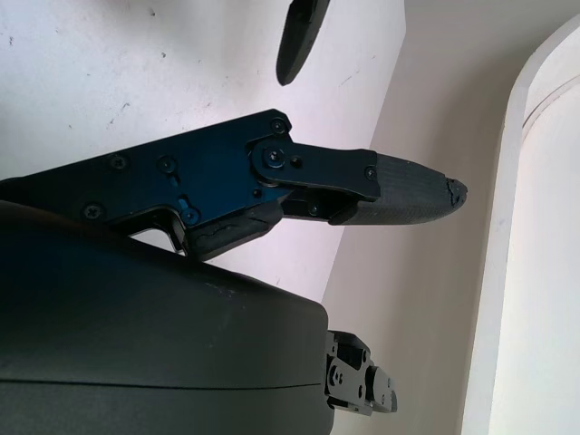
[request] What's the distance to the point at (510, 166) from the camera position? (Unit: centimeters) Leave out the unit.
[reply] 71.8
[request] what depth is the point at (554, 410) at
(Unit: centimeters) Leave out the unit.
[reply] 69.7
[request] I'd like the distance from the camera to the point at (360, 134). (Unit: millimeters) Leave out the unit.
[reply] 716
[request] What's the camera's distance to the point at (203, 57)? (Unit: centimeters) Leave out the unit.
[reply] 28.8
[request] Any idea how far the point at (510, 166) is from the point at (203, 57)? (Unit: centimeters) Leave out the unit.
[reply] 66.7
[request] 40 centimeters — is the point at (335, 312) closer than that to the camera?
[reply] nope
